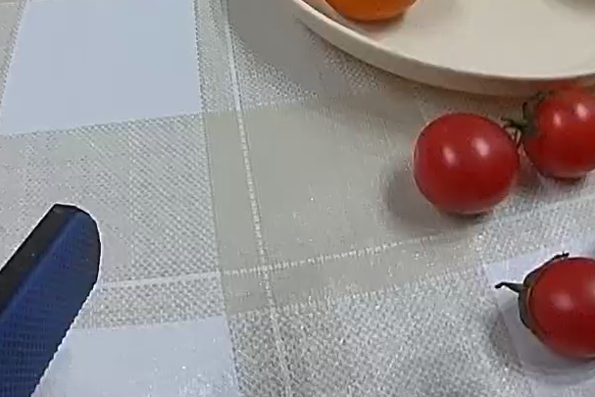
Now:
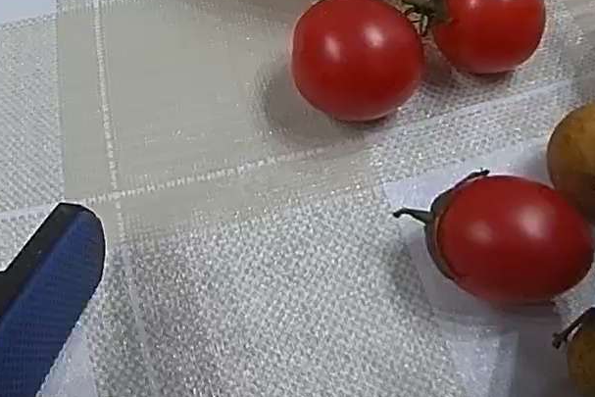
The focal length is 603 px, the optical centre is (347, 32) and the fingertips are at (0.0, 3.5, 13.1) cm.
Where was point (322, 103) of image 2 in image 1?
[438, 199]
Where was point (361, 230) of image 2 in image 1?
[466, 300]
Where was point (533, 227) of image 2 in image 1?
out of view
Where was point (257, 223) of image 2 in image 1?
[383, 293]
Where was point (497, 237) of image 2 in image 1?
[574, 304]
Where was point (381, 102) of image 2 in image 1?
[484, 200]
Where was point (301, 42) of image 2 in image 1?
[422, 151]
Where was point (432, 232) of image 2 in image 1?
[524, 300]
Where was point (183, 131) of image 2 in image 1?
[320, 218]
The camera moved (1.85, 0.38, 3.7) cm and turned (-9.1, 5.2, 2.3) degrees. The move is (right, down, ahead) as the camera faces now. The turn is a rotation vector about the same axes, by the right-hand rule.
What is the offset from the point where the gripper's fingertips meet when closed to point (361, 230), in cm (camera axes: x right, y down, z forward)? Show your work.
Match in image 1: (466, 300)
Lens distortion: too large to triangulate
Depth by eye ≈ 13.5 cm
Right of the camera ≈ 0.3 cm
Down from the camera ≈ 4.6 cm
Offset = (right, down, depth) - fingertips = (0.3, 4.6, 13.5) - (0.0, 3.5, 13.1) = (0.3, 1.1, 0.4) cm
Would closing now pinch that exact spot? maybe
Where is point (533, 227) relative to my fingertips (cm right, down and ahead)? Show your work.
Match in image 1: out of view, so can't triangulate
Depth by eye ≈ 11.2 cm
Right of the camera ≈ 3.7 cm
Down from the camera ≈ 3.9 cm
Offset = (right, down, depth) - fingertips = (3.7, 3.9, 11.2) - (0.0, 3.5, 13.1) = (3.7, 0.4, -1.9) cm
Would closing now pinch that exact spot? maybe
